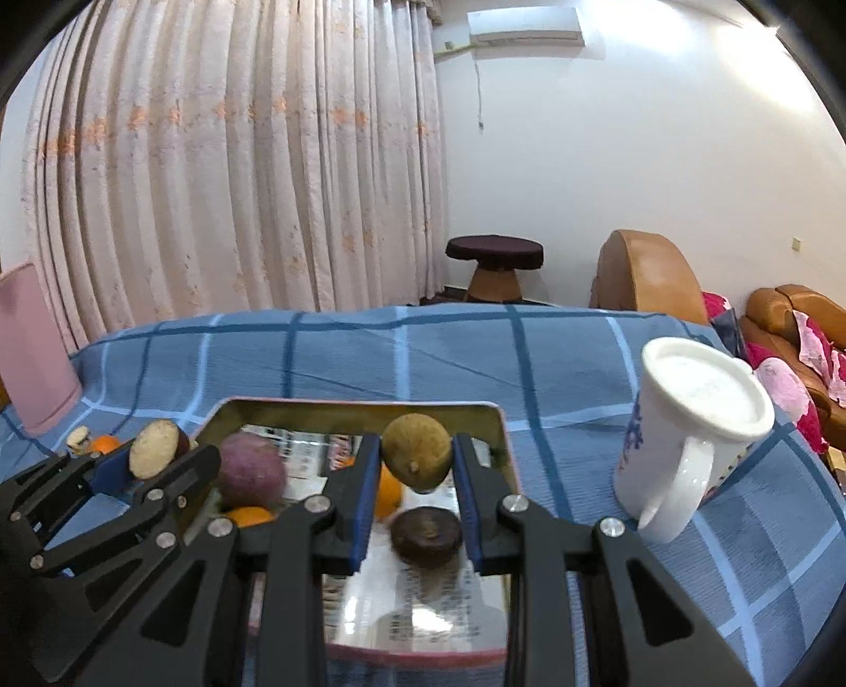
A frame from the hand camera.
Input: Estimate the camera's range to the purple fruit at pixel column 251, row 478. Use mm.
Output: Depth: 156 millimeters.
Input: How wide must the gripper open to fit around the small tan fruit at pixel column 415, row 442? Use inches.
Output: About 1.1 inches, judging by the image.
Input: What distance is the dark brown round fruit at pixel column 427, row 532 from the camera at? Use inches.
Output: It's roughly 5.6 inches from the lens.
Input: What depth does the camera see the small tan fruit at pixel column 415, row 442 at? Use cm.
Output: Estimated at 11.1 centimeters.
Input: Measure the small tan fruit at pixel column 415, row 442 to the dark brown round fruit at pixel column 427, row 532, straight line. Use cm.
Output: That's roughly 6.4 centimeters.
